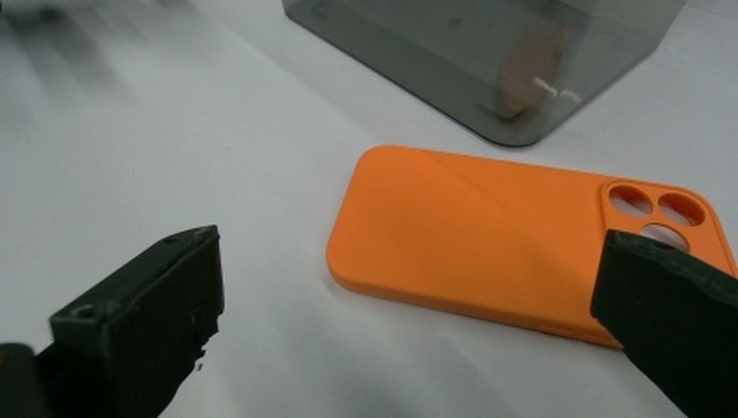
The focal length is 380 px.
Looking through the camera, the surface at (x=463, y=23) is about 267 mm away.
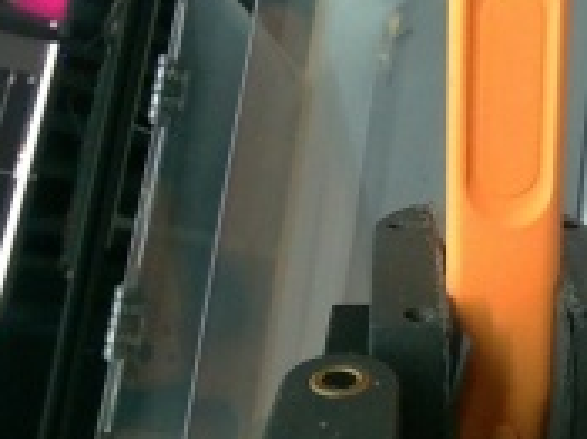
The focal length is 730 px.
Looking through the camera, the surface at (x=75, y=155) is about 1443 mm away.
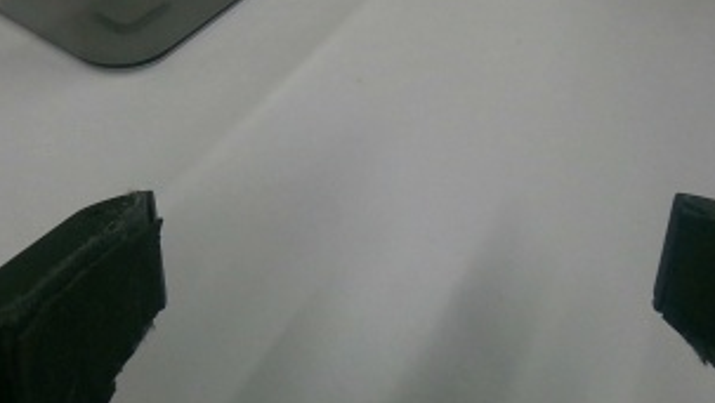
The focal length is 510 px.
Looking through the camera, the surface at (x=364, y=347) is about 140 mm away.
